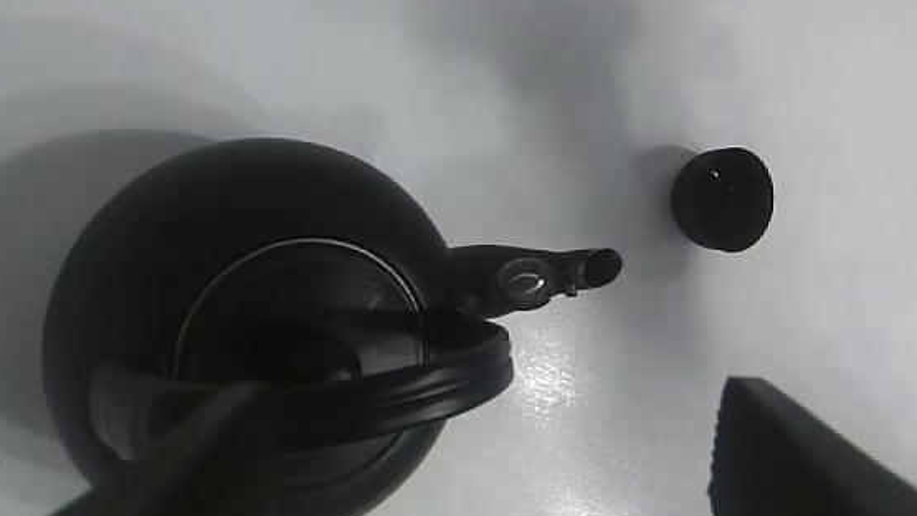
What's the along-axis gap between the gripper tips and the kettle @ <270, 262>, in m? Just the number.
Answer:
0.107
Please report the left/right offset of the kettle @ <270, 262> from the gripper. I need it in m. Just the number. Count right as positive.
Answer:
-0.060
